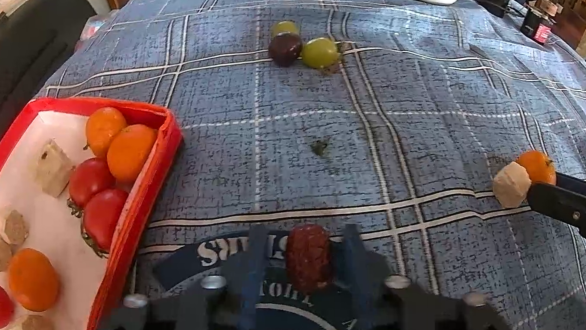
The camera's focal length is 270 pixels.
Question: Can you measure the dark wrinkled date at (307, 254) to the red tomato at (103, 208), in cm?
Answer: 10.0 centimeters

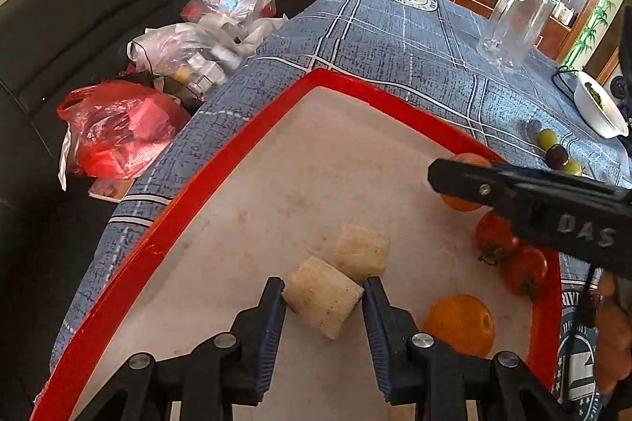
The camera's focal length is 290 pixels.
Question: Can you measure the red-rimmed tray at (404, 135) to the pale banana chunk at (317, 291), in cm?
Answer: 13.5 centimeters

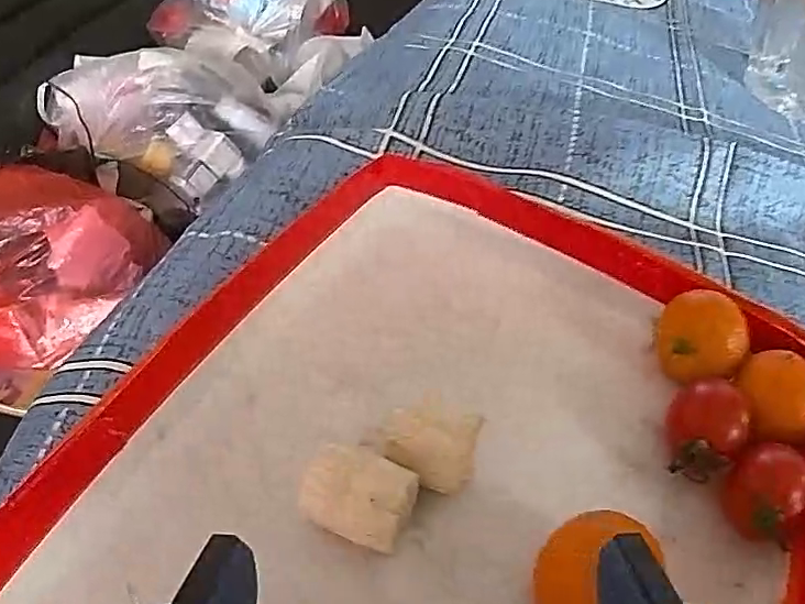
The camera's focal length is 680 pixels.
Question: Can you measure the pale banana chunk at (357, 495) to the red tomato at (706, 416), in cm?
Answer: 11.2 centimeters

